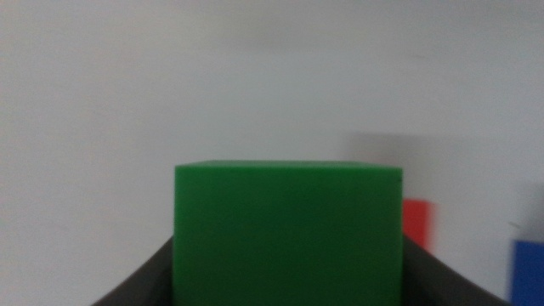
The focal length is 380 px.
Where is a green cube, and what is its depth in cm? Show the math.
Position in the image: (287, 234)
Edge pixels: (174, 233), (400, 233)
Size in pixels = 400 - 174 = 226 px
Real size ≈ 5.5 cm
Distance from the camera = focal length × real size / size in pixels = 380 × 5.5 / 226 = 9.2 cm
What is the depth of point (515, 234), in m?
0.311
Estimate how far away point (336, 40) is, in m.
0.296
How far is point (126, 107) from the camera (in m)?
0.263
